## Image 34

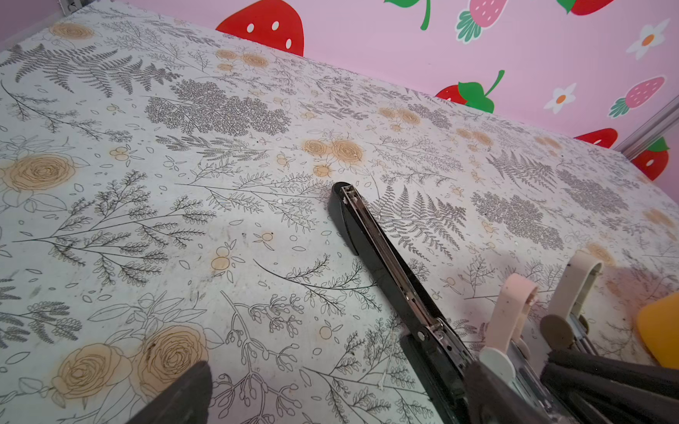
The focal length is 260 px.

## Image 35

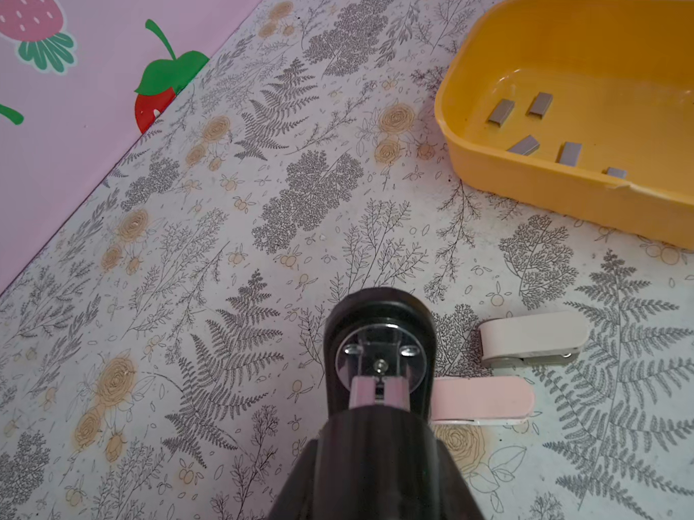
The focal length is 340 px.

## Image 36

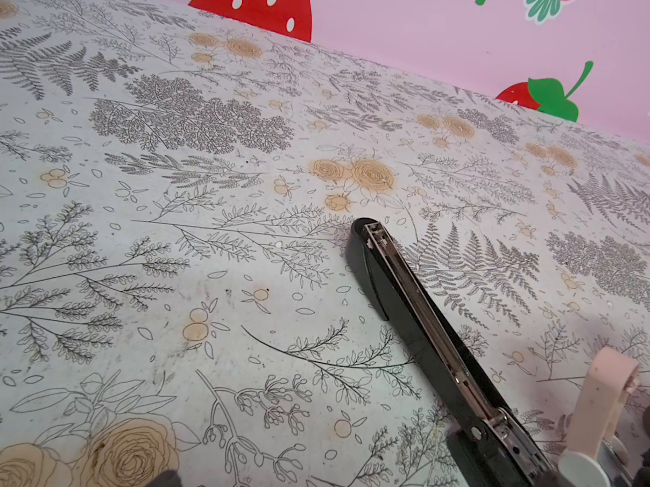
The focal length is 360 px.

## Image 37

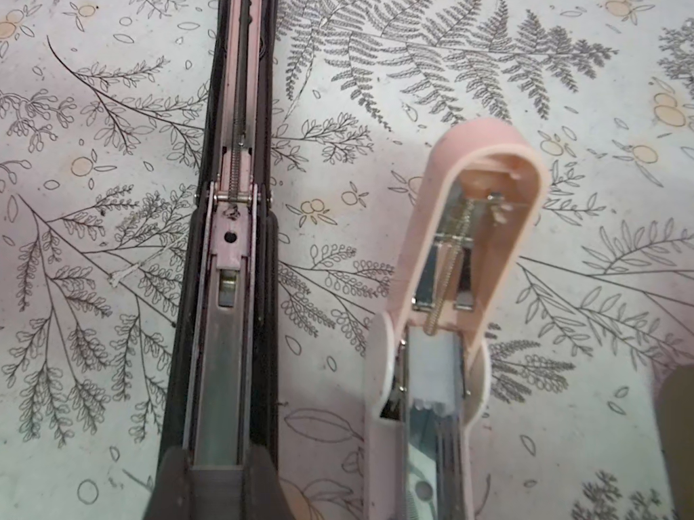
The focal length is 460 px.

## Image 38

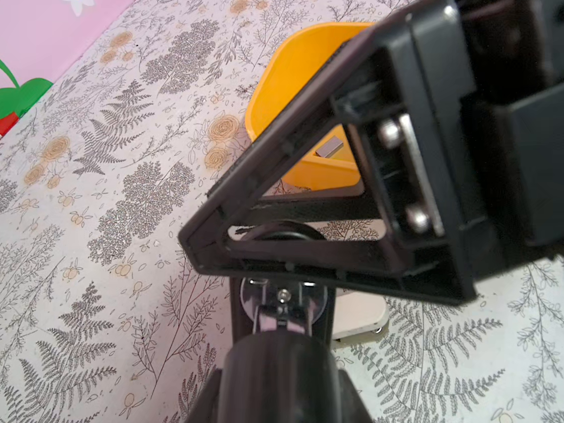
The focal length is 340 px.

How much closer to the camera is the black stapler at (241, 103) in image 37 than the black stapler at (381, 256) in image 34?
5.3 centimeters.
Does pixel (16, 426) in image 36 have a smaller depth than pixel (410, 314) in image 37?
No.
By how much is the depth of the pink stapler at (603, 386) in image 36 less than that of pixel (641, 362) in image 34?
9.4 centimeters.
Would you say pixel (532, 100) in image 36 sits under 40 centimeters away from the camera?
No.
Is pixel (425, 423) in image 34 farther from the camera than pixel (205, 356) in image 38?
No.
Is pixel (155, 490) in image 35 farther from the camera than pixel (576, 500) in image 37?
Yes.
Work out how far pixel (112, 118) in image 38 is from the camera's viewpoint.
45.3 centimeters.
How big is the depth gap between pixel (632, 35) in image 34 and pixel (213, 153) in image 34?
24.8 centimeters.
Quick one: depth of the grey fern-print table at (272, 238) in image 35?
35.2 centimeters.
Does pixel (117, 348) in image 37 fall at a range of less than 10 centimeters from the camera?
No.
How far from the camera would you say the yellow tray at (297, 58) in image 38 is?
35.4 centimeters.
